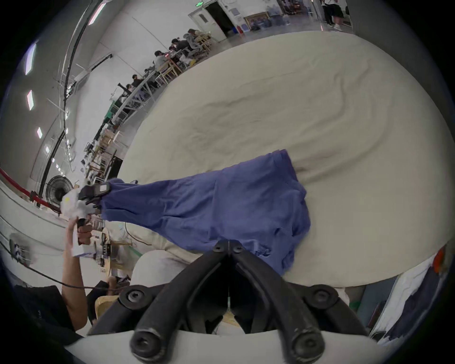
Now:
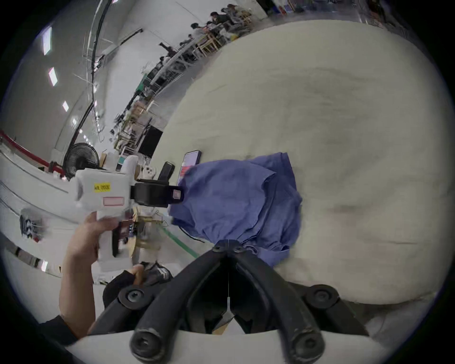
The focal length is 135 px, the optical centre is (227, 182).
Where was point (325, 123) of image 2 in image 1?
[189, 152]
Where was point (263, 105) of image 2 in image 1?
[166, 145]
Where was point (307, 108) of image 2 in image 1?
[184, 143]
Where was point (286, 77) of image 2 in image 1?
[184, 119]
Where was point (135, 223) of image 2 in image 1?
[108, 244]
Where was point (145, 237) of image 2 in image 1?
[120, 261]
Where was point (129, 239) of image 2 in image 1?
[105, 261]
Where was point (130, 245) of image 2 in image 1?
[107, 266]
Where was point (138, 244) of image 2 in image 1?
[114, 266]
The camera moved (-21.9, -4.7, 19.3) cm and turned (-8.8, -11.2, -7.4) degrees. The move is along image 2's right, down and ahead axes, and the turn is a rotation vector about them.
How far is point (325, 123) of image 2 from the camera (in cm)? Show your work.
Same point in image 1: (189, 152)
Lens distortion: too large to triangulate
Depth by eye ~ 20.6 cm
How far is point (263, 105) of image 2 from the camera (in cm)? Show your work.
Same point in image 1: (166, 145)
Lens distortion: too large to triangulate
Depth by eye ~ 31.6 cm
